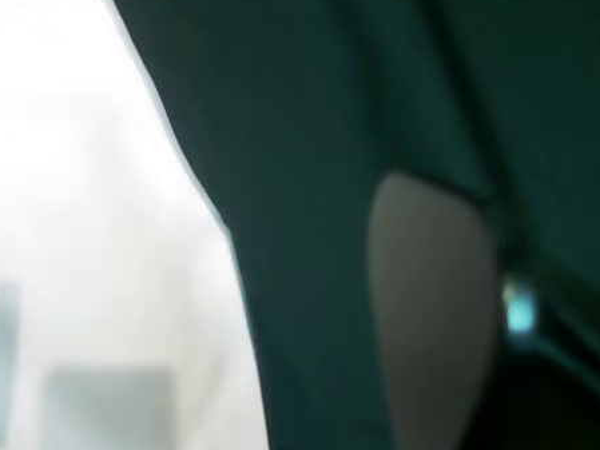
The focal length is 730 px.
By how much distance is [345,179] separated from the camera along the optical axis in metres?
0.247

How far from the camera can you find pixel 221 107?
0.235m

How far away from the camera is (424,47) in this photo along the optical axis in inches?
10.10

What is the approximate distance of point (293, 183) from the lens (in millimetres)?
241

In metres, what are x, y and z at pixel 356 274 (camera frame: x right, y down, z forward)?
(0.017, 0.017, 0.246)

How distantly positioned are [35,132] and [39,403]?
3.29 inches

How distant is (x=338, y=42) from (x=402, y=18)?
2.3cm

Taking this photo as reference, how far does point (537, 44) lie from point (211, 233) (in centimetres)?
12.7

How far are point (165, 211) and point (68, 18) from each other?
0.217 ft

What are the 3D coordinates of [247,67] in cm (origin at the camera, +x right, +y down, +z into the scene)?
(-1.8, -5.0, 23.8)

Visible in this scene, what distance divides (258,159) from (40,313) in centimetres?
8.4

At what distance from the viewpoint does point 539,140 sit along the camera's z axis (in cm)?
26.8

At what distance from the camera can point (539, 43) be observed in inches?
10.61

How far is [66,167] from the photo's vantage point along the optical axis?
0.219m

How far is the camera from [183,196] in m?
0.230

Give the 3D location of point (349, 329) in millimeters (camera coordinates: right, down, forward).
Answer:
(15, 34, 245)

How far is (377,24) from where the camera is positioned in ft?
0.826

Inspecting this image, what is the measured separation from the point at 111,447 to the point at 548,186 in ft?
0.554
